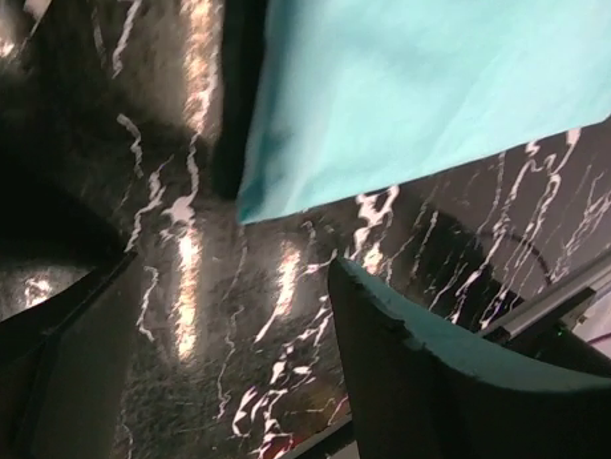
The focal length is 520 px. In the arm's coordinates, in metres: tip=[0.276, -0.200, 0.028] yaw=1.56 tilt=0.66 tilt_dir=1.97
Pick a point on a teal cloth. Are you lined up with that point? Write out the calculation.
Teal cloth: at (458, 20)
Going straight down, the gripper lands at: (196, 232)
Offset right in the picture ≈ 0.092 m
Offset up in the picture ≈ 0.055 m
Picture right, in the arm's axes = (cos(yaw), sin(yaw)) = (cos(1.56), sin(1.56)) = (0.011, 1.000)
Picture up, in the arm's axes = (-sin(yaw), cos(yaw)) = (-1.000, 0.011)
Move = offset right × picture right + offset up × picture up = 0.092 × (0.011, 1.000) + 0.055 × (-1.000, 0.011) = (-0.054, 0.093) m
New position = tip + move = (0.276, -0.200) + (-0.054, 0.093) = (0.222, -0.107) m
Length of the move = √((-0.054)² + 0.093²) = 0.108 m
Lined up (within 0.02 m)? 0.108 ≥ 0.02, so no
